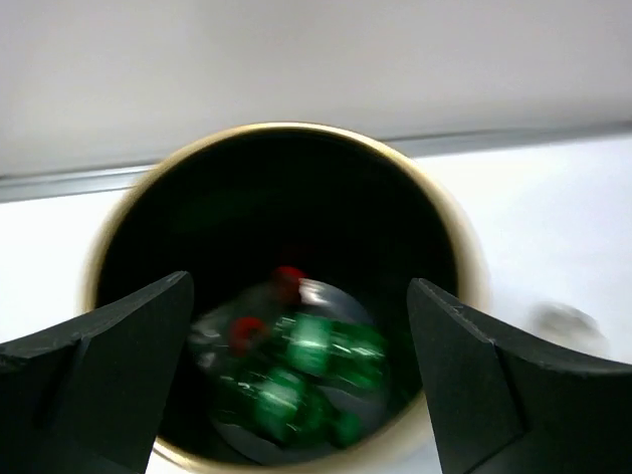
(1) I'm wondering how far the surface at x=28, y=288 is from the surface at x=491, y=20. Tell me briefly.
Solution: Estimated: 66 cm.
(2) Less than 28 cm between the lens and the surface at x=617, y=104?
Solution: no
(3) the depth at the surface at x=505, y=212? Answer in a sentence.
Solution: I'd estimate 56 cm.
